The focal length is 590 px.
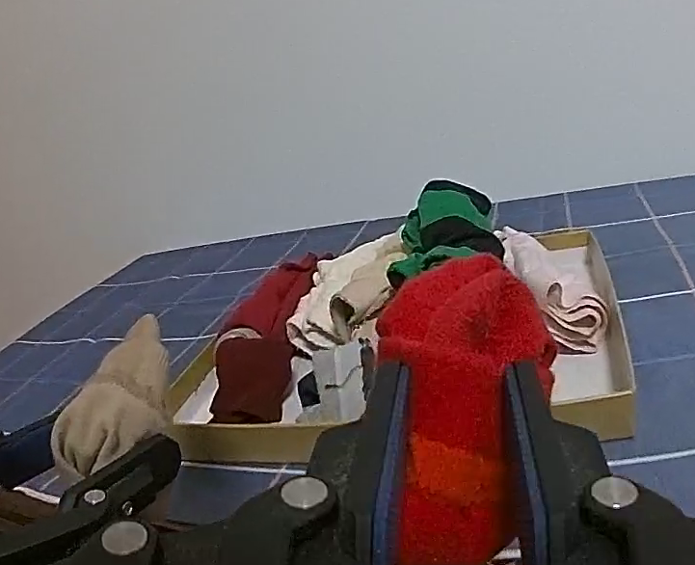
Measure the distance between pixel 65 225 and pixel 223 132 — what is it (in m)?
0.410

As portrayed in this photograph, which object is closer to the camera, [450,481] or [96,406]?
[450,481]

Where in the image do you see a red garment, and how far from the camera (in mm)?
[464,390], 114 mm

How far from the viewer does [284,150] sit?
826 mm

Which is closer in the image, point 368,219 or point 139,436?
point 139,436

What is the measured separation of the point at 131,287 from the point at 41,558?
27.89 inches

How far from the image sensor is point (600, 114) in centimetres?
66.6

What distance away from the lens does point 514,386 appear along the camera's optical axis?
0.108m

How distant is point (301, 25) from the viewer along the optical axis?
745 millimetres

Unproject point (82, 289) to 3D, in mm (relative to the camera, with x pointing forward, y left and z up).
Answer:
(1072, 516, -23)

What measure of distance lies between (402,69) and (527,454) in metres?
0.707

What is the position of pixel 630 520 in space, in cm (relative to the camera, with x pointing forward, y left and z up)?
(6.7, -3.5, -3.2)

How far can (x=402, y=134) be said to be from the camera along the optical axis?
0.761m

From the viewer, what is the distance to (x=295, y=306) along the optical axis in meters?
0.475

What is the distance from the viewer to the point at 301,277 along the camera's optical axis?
1.674ft

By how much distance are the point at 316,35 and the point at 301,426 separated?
1.898 feet

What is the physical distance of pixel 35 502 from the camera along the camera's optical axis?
14.50 inches

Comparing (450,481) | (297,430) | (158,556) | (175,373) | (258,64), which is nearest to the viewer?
(158,556)
